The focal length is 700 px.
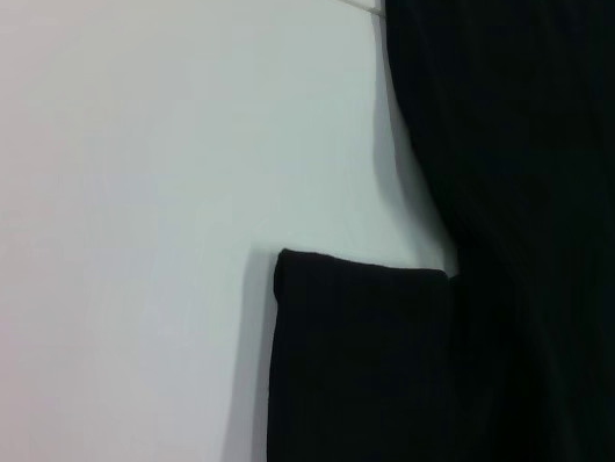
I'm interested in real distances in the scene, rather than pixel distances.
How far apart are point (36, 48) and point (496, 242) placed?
184 millimetres

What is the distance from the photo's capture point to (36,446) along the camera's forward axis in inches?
7.01

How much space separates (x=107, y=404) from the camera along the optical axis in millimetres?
191

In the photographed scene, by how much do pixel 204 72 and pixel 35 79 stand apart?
6.3 cm

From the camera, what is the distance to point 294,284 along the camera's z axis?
23.4cm

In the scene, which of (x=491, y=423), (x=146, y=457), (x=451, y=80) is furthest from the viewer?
(x=451, y=80)

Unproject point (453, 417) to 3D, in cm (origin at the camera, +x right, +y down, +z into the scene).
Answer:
(4.9, 6.3, 23.9)

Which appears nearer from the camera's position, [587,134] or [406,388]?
[406,388]

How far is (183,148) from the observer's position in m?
0.246

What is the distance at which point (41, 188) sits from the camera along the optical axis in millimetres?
214

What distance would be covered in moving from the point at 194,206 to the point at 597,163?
0.701ft

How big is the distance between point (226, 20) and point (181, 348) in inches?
5.67

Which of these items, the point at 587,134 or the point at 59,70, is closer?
the point at 59,70

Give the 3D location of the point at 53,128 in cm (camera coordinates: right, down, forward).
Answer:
(-8.1, -3.3, 22.7)

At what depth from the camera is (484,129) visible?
324 mm

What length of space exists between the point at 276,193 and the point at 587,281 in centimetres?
14.1

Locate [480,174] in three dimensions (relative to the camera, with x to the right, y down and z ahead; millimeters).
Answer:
(75, -24, 306)

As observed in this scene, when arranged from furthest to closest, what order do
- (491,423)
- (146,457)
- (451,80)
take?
(451,80)
(491,423)
(146,457)

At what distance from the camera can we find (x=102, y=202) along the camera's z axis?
0.221m

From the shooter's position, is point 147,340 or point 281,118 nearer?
point 147,340

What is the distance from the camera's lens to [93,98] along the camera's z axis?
0.786ft

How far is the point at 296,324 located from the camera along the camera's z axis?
22.8 centimetres
